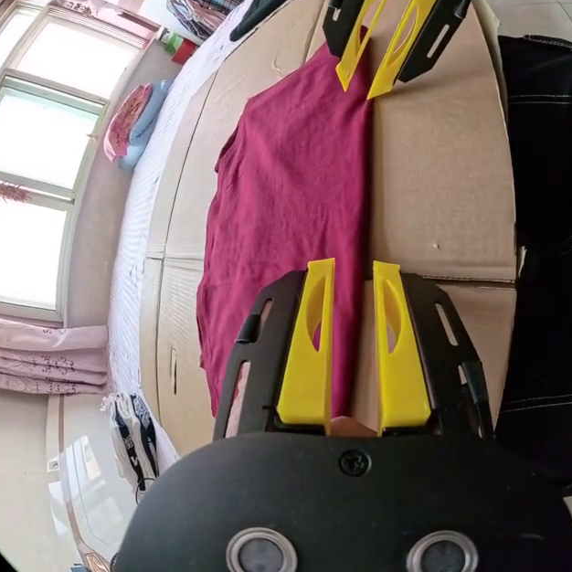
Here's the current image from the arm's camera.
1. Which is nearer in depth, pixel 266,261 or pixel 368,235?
pixel 368,235
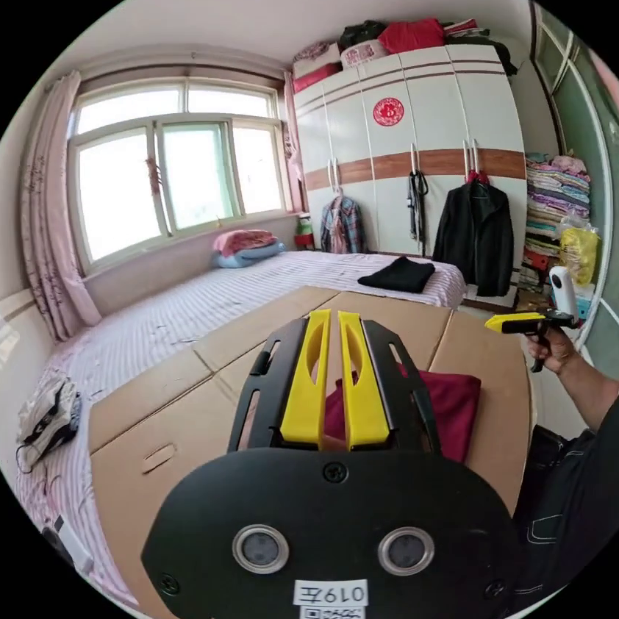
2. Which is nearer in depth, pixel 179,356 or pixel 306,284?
pixel 179,356
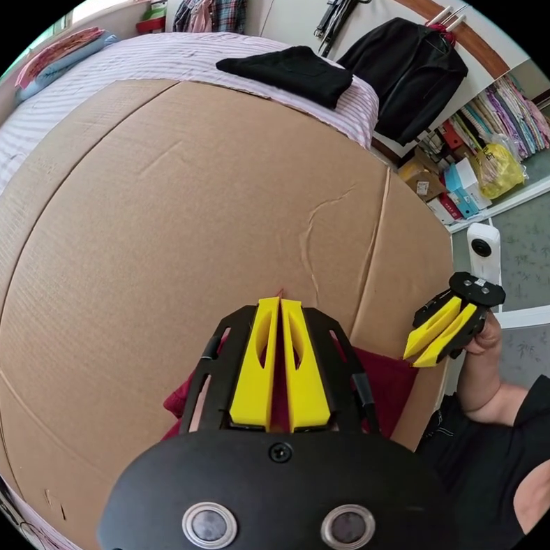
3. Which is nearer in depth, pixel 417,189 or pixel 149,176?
pixel 149,176
